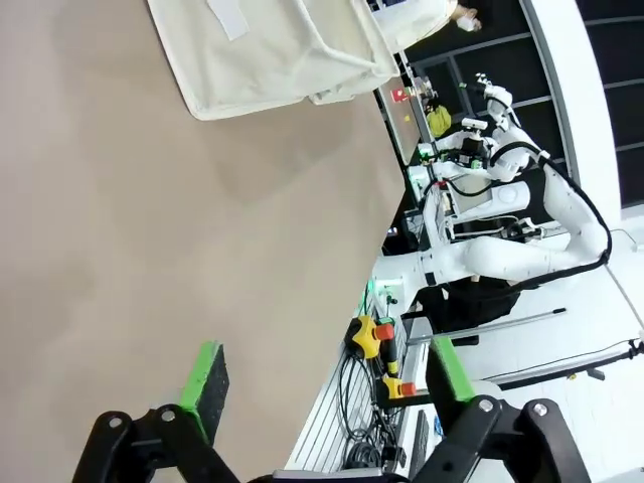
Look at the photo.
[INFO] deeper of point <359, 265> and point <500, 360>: Point <500, 360>
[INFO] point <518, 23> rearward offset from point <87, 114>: 118.8 inches
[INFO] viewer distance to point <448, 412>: 4.4 inches
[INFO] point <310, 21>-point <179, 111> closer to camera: Point <310, 21>
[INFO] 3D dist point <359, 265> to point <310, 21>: 16.7 inches
